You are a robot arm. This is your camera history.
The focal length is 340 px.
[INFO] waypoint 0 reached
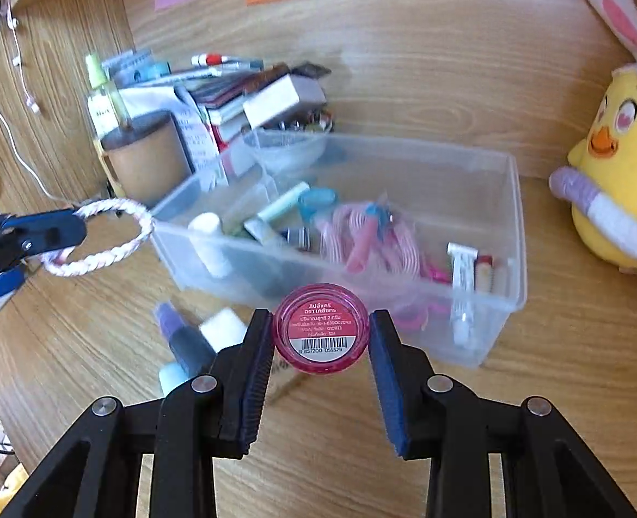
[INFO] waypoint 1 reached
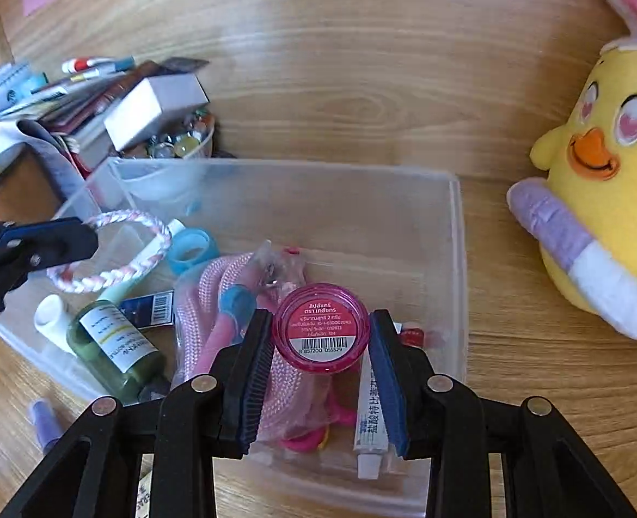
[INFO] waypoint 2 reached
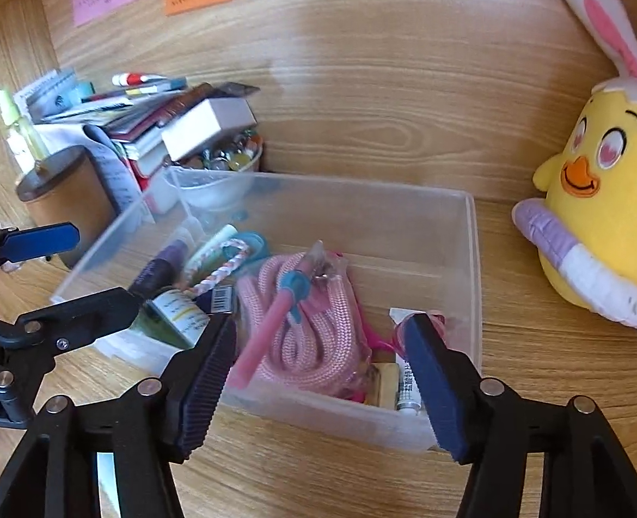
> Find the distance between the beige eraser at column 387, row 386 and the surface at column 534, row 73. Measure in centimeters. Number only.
27.8
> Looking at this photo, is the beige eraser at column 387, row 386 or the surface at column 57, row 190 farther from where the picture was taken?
surface at column 57, row 190
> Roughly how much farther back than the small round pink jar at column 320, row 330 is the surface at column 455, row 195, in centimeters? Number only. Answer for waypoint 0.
16.0
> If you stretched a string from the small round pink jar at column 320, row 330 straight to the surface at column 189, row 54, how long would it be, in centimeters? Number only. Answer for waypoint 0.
49.0
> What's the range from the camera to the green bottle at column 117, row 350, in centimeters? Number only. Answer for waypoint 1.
15.0
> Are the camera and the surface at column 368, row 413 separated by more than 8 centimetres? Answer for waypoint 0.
Yep
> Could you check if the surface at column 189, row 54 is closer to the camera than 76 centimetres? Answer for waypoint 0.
Yep
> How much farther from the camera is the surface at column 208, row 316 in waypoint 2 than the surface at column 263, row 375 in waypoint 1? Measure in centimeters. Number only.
11.9
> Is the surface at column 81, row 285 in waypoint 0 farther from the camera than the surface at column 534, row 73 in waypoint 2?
Yep
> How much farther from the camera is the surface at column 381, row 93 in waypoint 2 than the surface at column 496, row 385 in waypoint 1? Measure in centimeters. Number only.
12.1
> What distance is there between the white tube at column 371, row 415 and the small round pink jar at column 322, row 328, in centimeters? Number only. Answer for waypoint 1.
5.7
